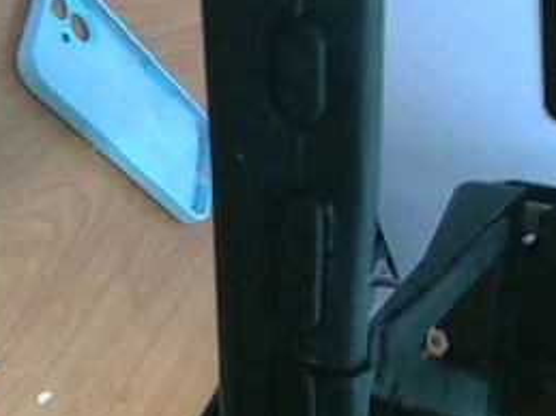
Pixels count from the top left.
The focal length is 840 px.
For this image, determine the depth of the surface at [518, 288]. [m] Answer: About 0.232m from the camera.
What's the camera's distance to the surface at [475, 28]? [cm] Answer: Its depth is about 69.8cm.
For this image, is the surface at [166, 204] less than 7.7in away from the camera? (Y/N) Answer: N
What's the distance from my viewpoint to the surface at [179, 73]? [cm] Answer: Looks like 52.6cm.
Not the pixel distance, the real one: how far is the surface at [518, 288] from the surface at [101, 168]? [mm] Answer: The distance is about 253mm.
